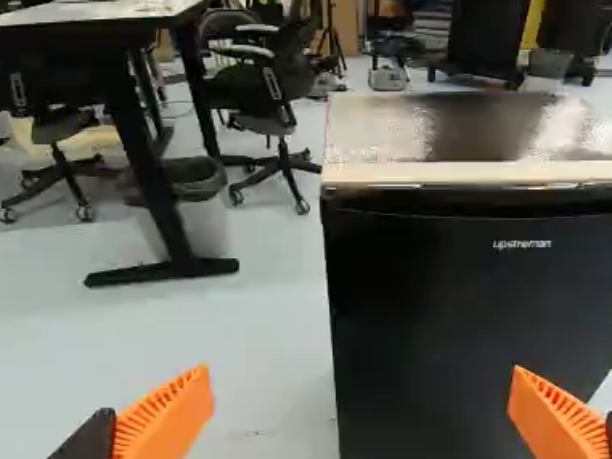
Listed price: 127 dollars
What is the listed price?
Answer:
127 dollars
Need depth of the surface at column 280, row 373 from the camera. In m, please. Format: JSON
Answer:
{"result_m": 1.15}
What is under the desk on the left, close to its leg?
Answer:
A trash bin with a dark liner
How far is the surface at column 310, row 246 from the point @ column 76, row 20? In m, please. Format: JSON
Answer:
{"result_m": 1.07}
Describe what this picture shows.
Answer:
A gripper with orange fingers faces a black mini fridge in a room with a desk, office chairs and a trash bin on a pale floor.
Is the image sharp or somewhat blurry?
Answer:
It is somewhat blurry and soft on detail.
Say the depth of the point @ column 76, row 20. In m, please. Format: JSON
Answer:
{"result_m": 0.91}
